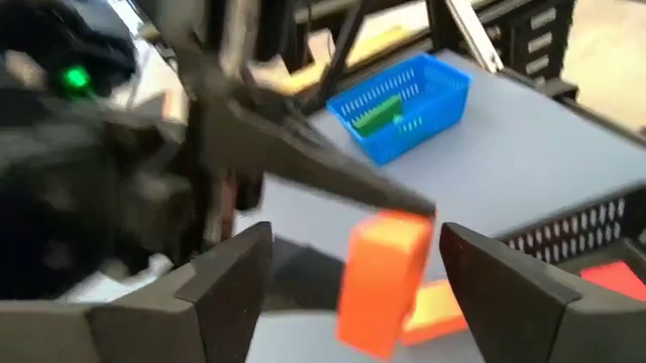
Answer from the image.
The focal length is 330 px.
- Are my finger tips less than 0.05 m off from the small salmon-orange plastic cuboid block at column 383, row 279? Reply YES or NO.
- YES
